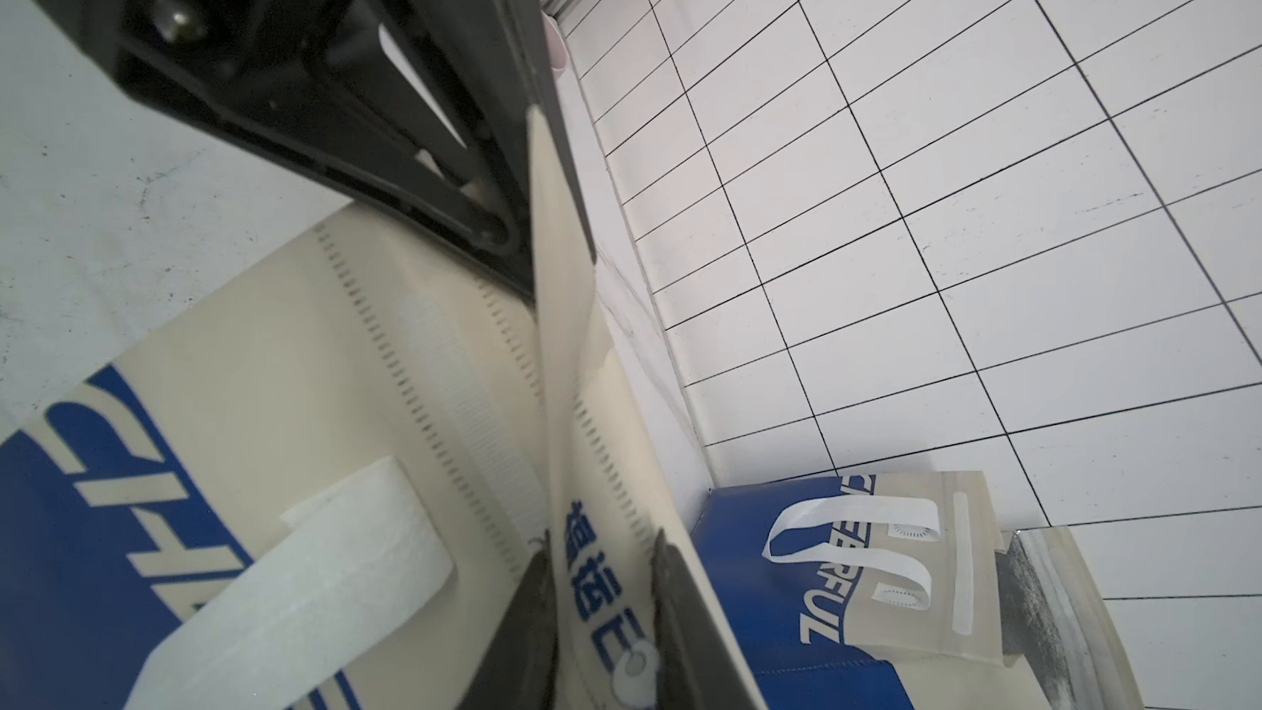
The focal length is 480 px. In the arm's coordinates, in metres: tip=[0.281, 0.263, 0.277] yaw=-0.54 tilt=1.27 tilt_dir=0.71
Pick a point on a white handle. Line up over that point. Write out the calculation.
White handle: pixel (845, 508)
Spot straight below the gripper: (609, 574)
Gap right in the picture ≈ 0.372 m
Gap up in the picture ≈ 0.107 m
Picture right, in the arm's axes = (cos(yaw), sin(yaw)) = (cos(-0.54), sin(-0.54)) = (0.858, -0.514)
Picture up, in the arm's axes = (-sin(yaw), cos(yaw)) = (0.514, 0.858)
Move = gap right × picture right + gap up × picture up = 0.372 × (0.858, -0.514) + 0.107 × (0.514, 0.858) = (0.374, -0.099) m
Goal = tip + move = (0.281, 0.263) + (0.374, -0.099) = (0.655, 0.164) m
Distance to move = √(0.374² + (-0.099)²) = 0.387 m
Lined up before the move (within 0.02 m)? 0.387 ≥ 0.02, so no
